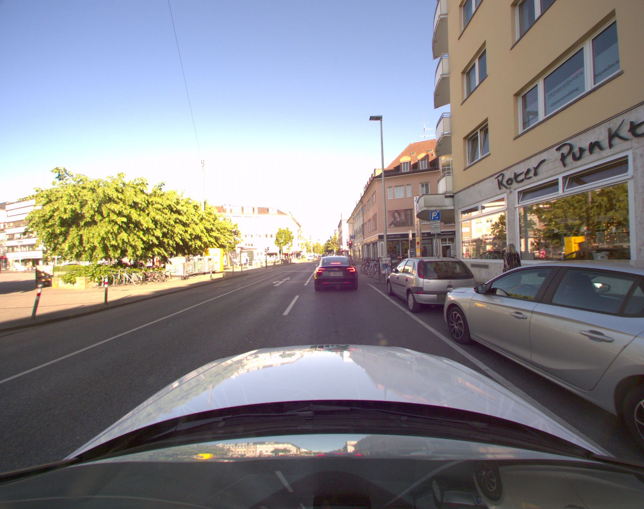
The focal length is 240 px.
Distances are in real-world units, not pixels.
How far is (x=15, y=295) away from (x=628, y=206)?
21976mm

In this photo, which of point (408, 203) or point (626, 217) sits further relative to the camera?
point (408, 203)

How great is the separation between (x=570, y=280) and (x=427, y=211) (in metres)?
11.5

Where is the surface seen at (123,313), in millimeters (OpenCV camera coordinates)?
(-6316, 1837, 7486)

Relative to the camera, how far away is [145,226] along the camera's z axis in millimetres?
14966

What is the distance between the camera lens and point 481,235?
1222cm

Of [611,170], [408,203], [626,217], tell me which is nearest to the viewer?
[626,217]

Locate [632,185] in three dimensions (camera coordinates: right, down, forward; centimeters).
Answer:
(667, -144, 525)

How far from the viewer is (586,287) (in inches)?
89.0

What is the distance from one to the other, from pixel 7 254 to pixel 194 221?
94.2 m

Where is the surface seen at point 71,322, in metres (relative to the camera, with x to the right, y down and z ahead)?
(-7.04, 1.88, 6.65)

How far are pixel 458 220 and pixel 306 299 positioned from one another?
29.5 feet

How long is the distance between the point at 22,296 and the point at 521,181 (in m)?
21.0

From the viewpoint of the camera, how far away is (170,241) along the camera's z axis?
1787 centimetres

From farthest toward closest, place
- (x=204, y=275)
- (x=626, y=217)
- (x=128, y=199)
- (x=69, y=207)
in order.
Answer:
(x=204, y=275) → (x=128, y=199) → (x=69, y=207) → (x=626, y=217)

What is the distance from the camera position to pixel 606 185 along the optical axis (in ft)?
19.0

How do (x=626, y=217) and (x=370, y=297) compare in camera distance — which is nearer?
(x=626, y=217)

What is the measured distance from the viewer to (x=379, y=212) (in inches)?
1231

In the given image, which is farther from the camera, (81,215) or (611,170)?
(81,215)

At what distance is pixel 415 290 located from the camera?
593 centimetres

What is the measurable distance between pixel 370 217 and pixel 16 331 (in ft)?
113

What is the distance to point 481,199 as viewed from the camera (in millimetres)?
10417

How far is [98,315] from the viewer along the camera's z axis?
23.8 ft
